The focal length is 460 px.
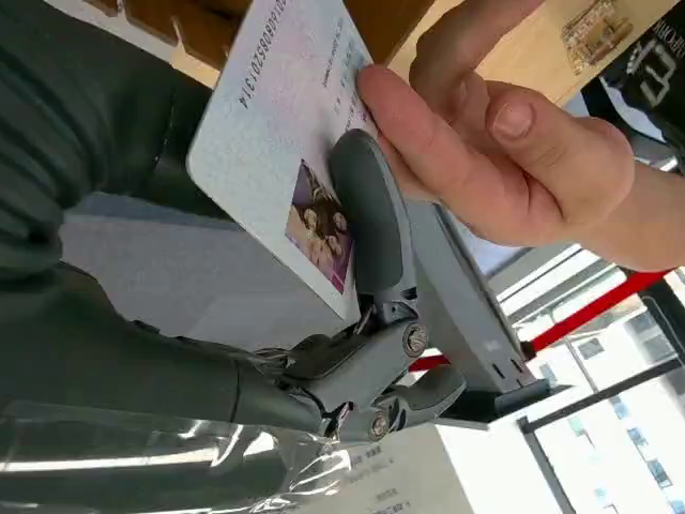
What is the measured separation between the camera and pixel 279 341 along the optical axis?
9.268 ft

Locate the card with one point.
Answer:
(284, 140)

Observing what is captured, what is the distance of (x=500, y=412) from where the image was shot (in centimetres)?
103.9

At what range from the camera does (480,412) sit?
1.064 m

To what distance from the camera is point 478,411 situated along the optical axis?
1.069m
